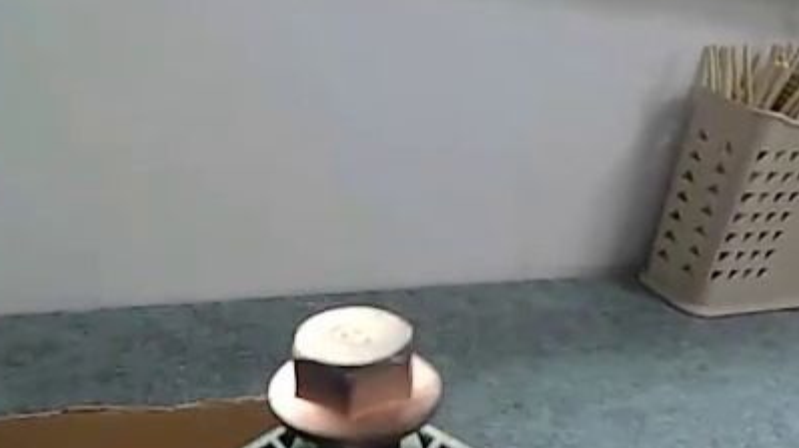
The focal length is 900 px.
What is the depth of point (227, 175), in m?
0.528
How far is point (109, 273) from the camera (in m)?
0.523
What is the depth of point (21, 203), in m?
0.481
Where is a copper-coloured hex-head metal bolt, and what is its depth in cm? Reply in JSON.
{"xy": [355, 387], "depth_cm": 11.0}
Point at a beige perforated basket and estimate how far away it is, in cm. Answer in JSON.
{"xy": [763, 191], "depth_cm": 64.8}
